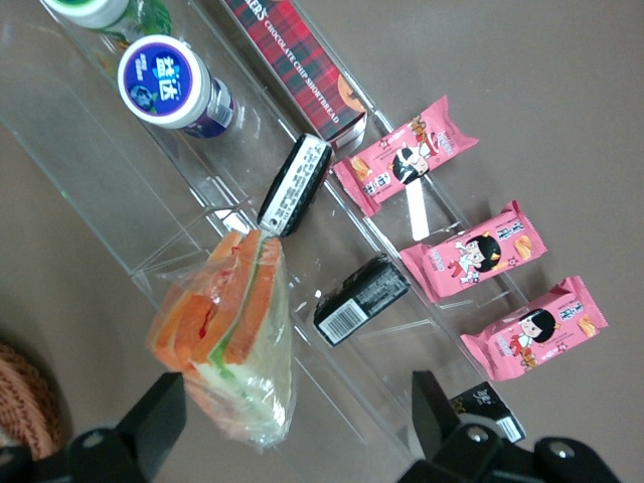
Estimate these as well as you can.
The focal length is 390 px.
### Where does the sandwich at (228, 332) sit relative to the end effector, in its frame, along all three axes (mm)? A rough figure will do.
left 36 millimeters, up 7 millimeters, forward 28 millimeters

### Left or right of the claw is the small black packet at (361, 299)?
right

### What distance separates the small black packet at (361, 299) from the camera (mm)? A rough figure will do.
281 millimeters

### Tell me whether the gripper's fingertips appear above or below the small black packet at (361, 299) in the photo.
below

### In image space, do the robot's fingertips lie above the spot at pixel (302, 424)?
yes

